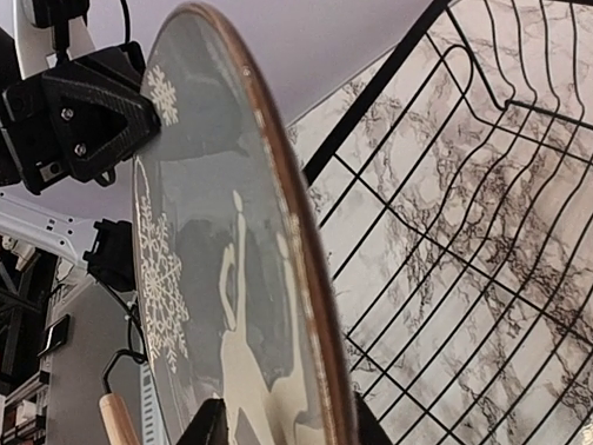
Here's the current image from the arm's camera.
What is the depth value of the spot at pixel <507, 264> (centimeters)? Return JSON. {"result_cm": 32.3}
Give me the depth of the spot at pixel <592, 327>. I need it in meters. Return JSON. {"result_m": 0.252}
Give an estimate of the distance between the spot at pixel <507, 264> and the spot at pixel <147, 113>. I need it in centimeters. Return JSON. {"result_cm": 30.9}
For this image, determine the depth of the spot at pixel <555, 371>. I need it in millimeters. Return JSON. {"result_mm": 257}
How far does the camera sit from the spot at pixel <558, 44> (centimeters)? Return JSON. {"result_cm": 37.4}
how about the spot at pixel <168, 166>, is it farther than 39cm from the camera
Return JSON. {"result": false}
